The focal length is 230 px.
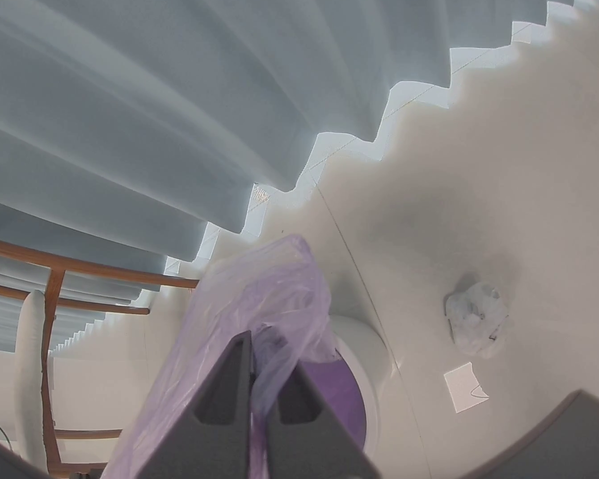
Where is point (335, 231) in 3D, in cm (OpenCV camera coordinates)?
(7.3, -1.6, 47.4)

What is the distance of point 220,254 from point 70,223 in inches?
15.12

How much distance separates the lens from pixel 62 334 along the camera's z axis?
106.1 centimetres

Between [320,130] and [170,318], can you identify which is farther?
[170,318]

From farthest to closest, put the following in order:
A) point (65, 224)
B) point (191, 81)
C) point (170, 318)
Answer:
point (170, 318), point (65, 224), point (191, 81)

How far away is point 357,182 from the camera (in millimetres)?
471

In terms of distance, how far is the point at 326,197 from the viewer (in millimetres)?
499

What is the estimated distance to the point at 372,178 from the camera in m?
0.46

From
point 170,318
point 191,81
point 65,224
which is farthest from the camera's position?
point 170,318

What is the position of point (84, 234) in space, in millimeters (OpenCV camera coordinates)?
(-560, 1, 448)

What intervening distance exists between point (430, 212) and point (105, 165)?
551 millimetres

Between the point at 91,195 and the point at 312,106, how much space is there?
49.7 cm

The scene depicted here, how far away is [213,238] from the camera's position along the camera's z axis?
649mm

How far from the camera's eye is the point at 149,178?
1.115ft

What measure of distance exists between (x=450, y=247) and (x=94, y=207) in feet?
2.25

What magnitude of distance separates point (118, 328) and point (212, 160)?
0.94 metres

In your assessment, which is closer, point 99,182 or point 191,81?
point 191,81

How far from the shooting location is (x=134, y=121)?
0.29 metres

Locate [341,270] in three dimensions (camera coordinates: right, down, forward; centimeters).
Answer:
(8.3, 5.9, 45.4)

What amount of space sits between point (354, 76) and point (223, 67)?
201mm

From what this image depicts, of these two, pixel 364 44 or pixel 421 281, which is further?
pixel 421 281

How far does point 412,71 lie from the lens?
15.56 inches

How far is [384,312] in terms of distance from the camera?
1.305ft
